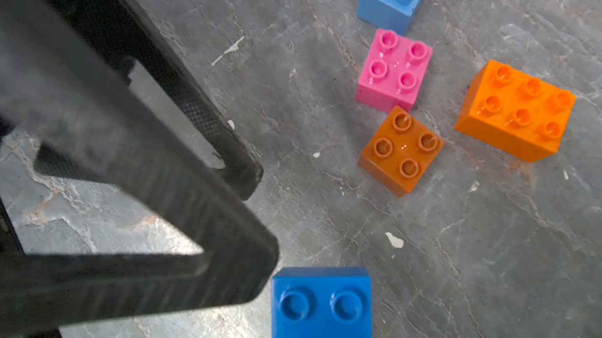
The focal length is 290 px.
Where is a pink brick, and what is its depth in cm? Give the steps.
Location: (398, 58)
Edges: (365, 63), (421, 83)
Size in the image = sqrt((421 - 365)**2 + (83 - 63)**2) = 59 px
Physical size ~ 3.0 cm
Depth = focal length * physical size / size in the image = 290 * 3.0 / 59 = 14.7 cm
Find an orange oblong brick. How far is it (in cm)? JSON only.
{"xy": [516, 111], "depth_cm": 14.6}
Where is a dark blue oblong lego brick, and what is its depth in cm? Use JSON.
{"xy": [321, 299], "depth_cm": 9.3}
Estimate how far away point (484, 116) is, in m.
0.150
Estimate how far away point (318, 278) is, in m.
0.094
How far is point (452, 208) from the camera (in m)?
0.165
